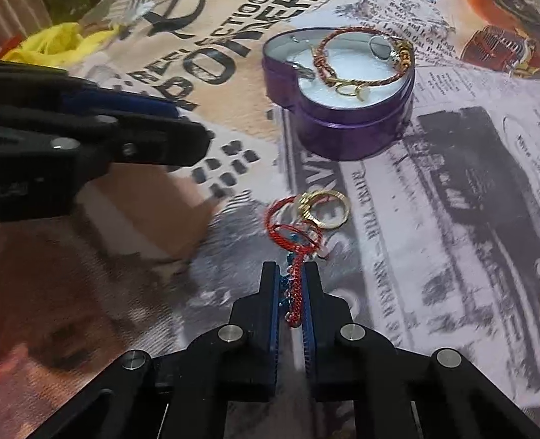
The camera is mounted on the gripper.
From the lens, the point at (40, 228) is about 12.1 centimeters away.
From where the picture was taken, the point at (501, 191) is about 13.6 centimeters away.
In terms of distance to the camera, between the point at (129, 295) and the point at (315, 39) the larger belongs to the point at (315, 39).
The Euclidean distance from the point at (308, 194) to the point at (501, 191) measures 10.9 centimeters.
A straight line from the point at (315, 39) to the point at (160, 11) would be 17.6 centimeters long.
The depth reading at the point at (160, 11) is 24.8 centimeters.
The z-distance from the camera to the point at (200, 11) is 25.4 centimeters.
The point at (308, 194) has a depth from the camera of 15.0 centimeters.
